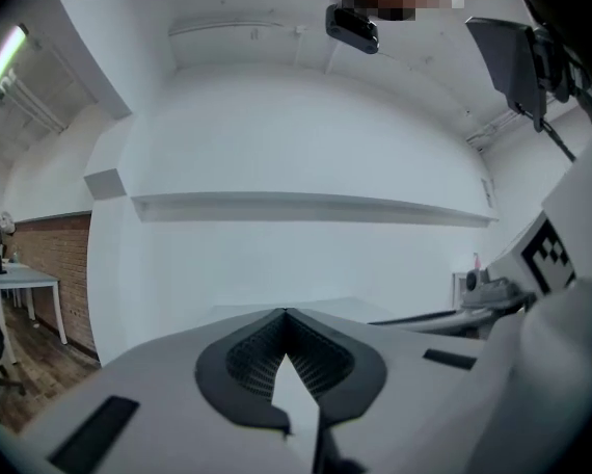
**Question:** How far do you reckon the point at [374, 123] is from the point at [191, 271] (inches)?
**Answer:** The distance of the point at [374, 123] from the point at [191, 271] is about 79.0 in.

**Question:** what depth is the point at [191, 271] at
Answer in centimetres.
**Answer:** Relative to the camera, the point at [191, 271] sits at a depth of 92.7 cm.

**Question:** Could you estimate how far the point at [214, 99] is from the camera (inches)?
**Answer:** Looking through the camera, the point at [214, 99] is about 36.8 in away.

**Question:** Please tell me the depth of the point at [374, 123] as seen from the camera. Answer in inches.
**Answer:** Relative to the camera, the point at [374, 123] sits at a depth of 48.2 in.

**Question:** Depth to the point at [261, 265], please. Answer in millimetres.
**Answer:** The point at [261, 265] lies at roughly 1034 mm from the camera.

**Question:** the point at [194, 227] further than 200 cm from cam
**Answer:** No

